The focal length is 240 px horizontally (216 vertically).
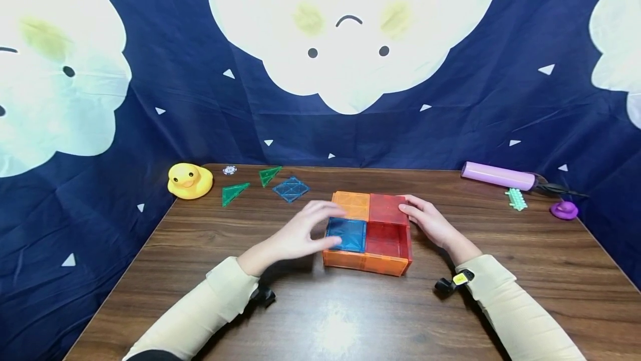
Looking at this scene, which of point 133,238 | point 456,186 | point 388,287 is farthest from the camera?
point 456,186

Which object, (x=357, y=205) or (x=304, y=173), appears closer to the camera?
(x=357, y=205)

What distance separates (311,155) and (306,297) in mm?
399

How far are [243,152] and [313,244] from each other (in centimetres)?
42.9

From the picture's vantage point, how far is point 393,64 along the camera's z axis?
45.9 cm

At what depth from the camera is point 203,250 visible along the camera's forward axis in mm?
517

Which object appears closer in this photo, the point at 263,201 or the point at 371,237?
the point at 371,237

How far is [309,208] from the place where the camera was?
435 millimetres

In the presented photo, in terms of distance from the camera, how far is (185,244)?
0.530 meters

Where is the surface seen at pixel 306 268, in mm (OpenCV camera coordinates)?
(-46, 205, 492)

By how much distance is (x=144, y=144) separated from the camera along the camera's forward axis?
1.819 ft

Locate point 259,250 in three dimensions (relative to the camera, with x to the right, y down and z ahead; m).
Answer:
(-0.115, 0.129, 0.390)

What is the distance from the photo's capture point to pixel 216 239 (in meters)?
0.539

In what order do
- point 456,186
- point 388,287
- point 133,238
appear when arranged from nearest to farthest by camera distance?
point 388,287 → point 133,238 → point 456,186

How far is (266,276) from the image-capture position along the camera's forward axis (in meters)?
0.477

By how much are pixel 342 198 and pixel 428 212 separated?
0.587 ft

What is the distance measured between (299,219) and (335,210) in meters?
0.071

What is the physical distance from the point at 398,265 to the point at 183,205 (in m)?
0.550

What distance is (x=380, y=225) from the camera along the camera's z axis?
57.7cm

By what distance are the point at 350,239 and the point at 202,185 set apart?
43.4cm

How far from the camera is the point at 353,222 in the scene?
47.4cm

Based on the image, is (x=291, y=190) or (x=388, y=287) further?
(x=291, y=190)

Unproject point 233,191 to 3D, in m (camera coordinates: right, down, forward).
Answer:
(-0.260, 0.034, 0.644)
